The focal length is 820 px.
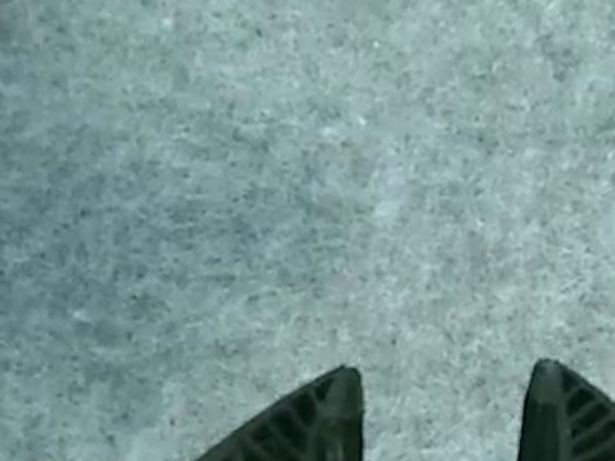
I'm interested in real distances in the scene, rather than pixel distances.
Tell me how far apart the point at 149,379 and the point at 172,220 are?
3.4 centimetres

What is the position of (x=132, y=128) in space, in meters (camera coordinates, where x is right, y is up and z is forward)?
(-0.036, 0.022, 0.183)

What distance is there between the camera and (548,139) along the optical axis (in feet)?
0.587

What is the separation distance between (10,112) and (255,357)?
0.073m

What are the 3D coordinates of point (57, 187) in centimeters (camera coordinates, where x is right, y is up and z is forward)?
(-5.2, 0.9, 18.4)

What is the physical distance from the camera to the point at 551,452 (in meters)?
0.107

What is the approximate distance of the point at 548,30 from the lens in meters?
0.180

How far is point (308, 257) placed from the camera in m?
0.181

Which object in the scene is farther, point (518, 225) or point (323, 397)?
point (518, 225)

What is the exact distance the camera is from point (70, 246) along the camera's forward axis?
0.602 feet

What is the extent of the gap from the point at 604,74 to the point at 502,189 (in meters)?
0.035

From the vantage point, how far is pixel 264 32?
18.3cm

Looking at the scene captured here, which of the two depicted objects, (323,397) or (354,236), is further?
(354,236)

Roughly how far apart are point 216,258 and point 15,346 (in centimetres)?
4.5

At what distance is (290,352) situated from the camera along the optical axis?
18.1 centimetres

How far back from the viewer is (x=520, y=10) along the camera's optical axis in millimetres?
181

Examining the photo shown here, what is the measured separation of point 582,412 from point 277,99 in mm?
100

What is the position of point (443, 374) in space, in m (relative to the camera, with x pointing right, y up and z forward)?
(0.030, -0.032, 0.180)

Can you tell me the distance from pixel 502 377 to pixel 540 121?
5.8cm

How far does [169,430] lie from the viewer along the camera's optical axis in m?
0.183
